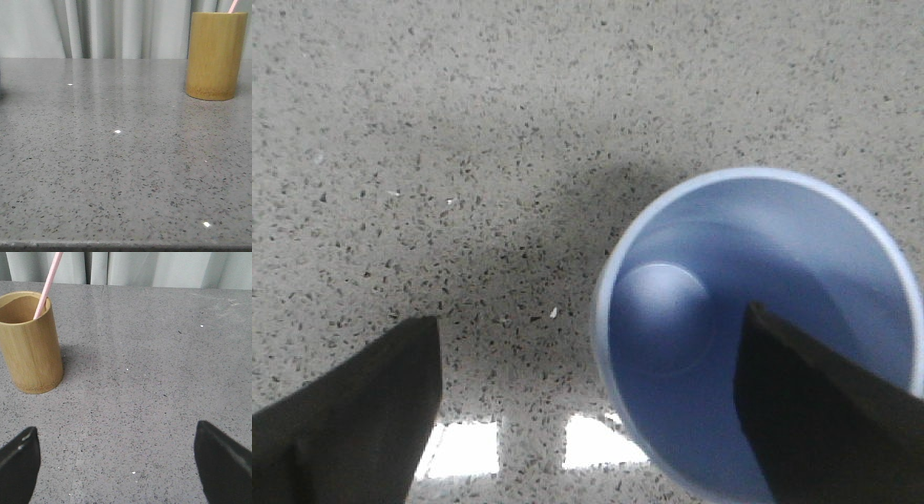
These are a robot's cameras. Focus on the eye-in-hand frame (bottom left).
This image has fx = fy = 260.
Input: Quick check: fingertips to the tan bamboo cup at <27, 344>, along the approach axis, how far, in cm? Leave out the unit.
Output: 22.2
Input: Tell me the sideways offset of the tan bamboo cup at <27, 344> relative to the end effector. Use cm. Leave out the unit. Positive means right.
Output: -11.4
